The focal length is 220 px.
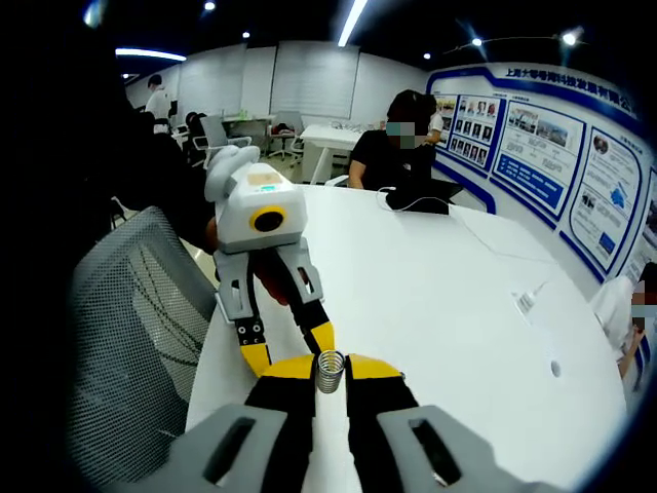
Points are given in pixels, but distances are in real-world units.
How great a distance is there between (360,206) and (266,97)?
4.274 metres

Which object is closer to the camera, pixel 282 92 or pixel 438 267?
pixel 438 267

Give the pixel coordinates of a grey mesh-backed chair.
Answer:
[134,309]

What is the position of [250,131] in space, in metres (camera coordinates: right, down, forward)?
(-1.651, -2.477, 3.678)

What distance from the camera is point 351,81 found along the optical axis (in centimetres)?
325.8

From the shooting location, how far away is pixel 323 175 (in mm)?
2340

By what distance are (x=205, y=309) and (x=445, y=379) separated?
0.342 m

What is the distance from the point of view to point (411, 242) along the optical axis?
1.544ft

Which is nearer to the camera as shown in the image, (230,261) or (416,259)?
(230,261)

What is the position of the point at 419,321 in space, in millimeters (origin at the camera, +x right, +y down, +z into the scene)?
(130, 101, 294)

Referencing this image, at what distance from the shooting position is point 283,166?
11.780 ft

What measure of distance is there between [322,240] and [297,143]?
11.912 feet

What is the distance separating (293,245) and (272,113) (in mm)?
4527

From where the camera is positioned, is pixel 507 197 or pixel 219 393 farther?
pixel 507 197

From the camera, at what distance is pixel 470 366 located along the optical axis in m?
0.231

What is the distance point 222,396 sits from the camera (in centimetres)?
17.4

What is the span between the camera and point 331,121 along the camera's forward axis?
3.754 meters

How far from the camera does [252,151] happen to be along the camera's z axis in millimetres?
163
